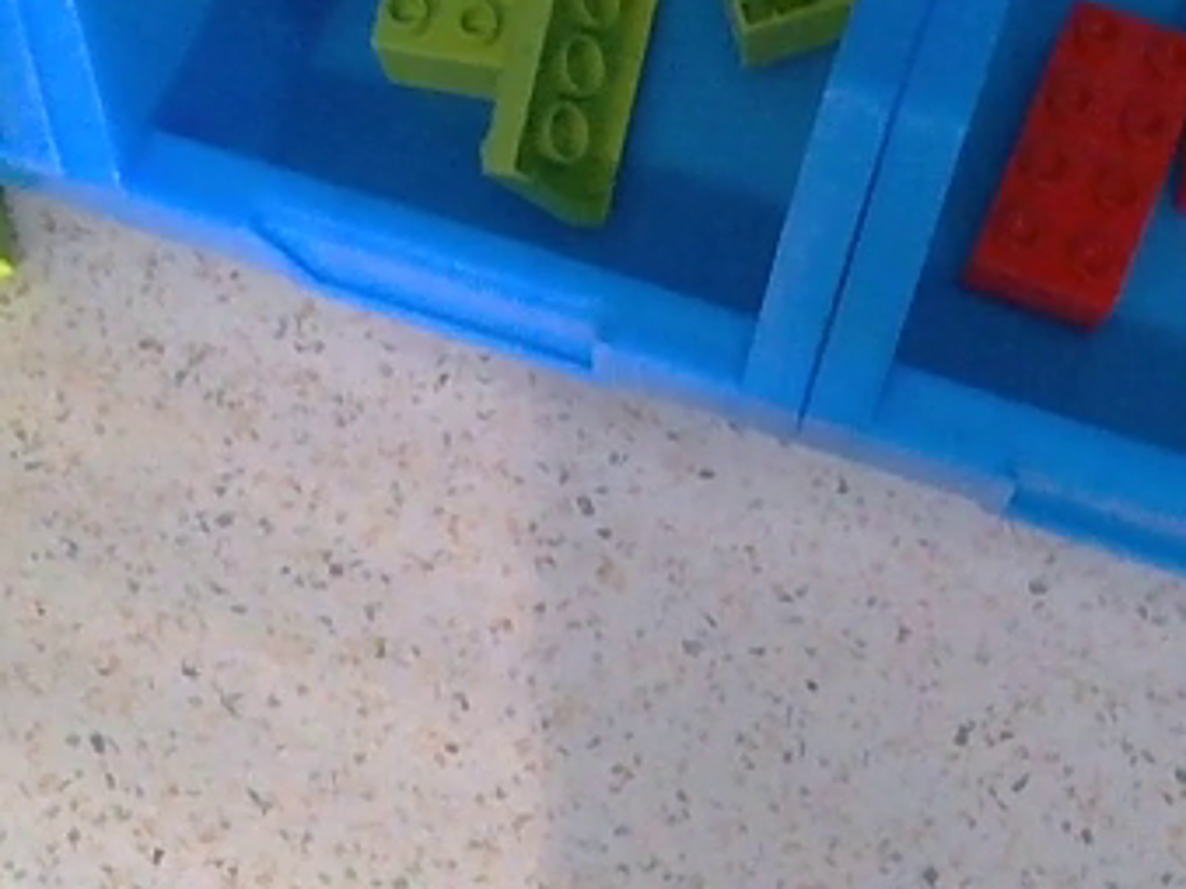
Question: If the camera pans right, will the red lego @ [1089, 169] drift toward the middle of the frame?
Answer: Yes

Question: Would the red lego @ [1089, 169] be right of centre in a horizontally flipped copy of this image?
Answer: No

